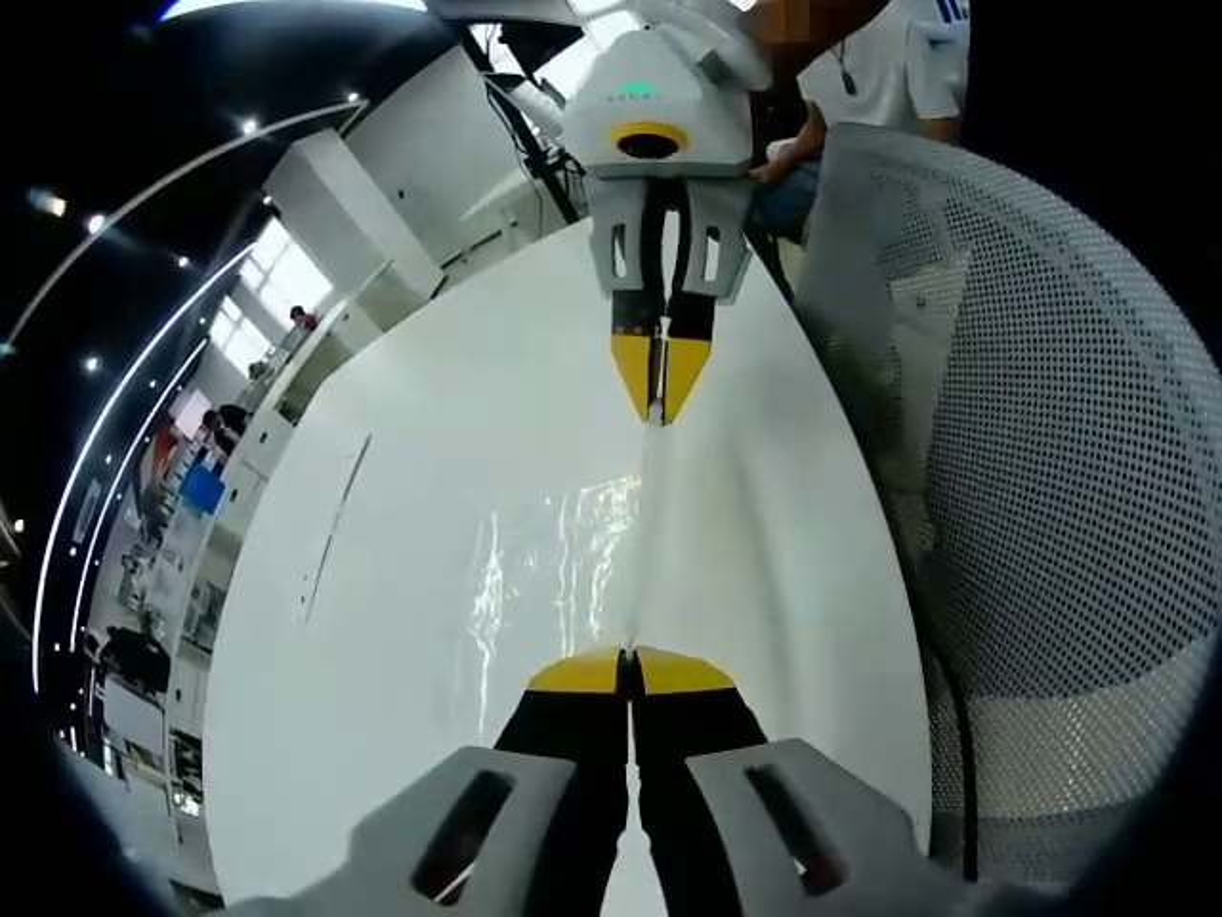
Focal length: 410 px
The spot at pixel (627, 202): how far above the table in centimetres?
16.1
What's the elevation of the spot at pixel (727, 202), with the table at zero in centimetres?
14.8
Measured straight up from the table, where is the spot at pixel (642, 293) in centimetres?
12.0
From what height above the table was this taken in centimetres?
21.5
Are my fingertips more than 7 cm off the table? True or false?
true
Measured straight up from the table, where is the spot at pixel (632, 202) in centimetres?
16.1
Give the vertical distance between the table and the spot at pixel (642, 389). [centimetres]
8.1
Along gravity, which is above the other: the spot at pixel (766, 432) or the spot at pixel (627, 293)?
spot at pixel (627, 293)
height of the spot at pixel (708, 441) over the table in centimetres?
0.0
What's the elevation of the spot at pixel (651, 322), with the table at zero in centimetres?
10.6
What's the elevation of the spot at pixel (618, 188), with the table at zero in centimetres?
17.0
